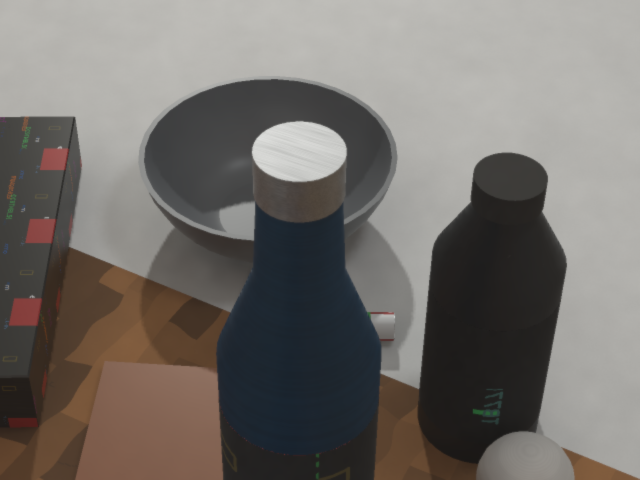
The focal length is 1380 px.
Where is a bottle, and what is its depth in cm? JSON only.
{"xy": [491, 311], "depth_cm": 56.8}
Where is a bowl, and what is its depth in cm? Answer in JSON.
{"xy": [217, 155], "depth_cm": 77.5}
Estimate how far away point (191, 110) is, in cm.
76.4
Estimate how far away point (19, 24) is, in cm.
89.3
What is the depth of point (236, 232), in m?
0.744
